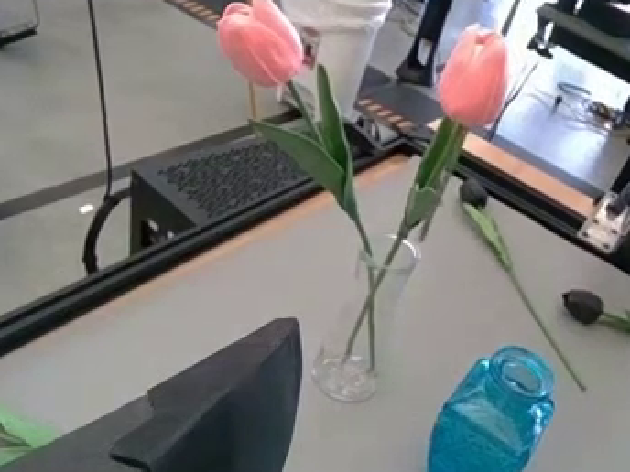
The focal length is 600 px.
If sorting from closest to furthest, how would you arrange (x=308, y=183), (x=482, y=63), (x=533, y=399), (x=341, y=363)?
(x=482, y=63) → (x=533, y=399) → (x=341, y=363) → (x=308, y=183)

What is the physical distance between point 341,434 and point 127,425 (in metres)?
0.419

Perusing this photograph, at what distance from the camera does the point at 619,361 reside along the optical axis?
1.934ft

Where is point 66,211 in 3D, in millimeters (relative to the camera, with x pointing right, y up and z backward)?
(-727, 72, -1909)

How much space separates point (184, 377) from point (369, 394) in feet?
1.440

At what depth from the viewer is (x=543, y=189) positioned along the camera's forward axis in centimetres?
84.6

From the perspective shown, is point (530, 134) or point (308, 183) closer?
point (308, 183)

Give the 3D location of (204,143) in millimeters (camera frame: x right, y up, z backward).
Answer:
(-412, 354, -2384)

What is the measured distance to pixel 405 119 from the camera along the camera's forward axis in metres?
2.969

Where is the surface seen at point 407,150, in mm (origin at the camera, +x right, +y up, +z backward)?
(136, 123, -854)

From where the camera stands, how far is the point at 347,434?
0.467 meters

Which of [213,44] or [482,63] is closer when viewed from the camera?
[482,63]

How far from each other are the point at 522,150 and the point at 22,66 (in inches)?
89.03

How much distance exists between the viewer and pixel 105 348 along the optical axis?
49.1cm

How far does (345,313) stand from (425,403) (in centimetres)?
11.4

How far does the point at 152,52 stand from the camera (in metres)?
2.939

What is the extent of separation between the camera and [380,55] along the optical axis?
11.698 feet

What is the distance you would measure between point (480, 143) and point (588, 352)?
43.4 centimetres

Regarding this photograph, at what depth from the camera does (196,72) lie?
9.387ft

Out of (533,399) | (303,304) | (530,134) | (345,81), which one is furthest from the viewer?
(530,134)

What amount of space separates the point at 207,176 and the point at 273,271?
2.098 feet

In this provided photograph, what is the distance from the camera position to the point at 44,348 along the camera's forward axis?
1.577 feet

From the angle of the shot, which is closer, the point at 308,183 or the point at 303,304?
the point at 303,304
